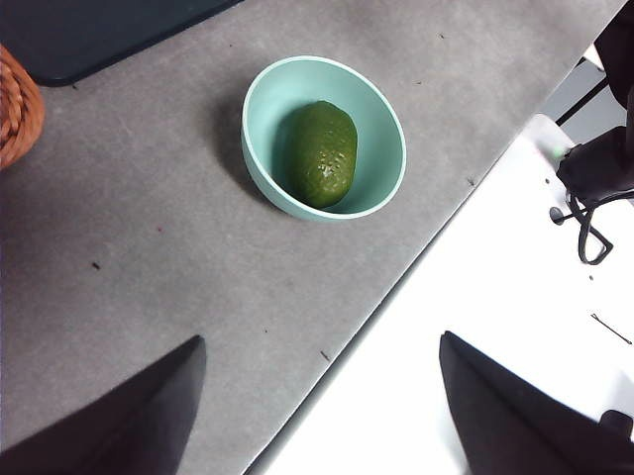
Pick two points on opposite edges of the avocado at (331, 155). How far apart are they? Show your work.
Actual size ≈ 4.7 cm
Endpoints: (288, 150), (355, 159)
Size in pixels = √((355 − 288)² + (159 − 150)²) = 68 px
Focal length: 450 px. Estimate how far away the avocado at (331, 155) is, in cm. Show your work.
Depth = focal length × actual size ÷ size in pixels = 450 × 4.7 ÷ 68 = 31.1 cm
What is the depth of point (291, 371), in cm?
30.4
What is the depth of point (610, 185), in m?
0.435
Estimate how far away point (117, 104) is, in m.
0.307
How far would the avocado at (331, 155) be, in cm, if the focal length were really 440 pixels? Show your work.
Depth = focal length × actual size ÷ size in pixels = 440 × 4.7 ÷ 68 = 30.4 cm
